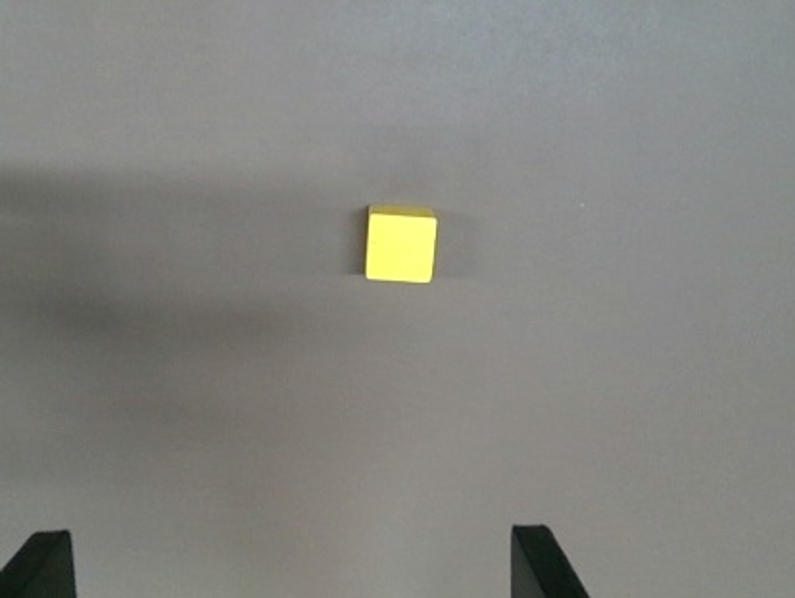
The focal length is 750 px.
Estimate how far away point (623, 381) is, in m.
0.615
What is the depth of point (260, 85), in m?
0.568
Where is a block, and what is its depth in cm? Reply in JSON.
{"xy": [400, 245], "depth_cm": 54.6}
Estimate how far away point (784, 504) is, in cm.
63.7
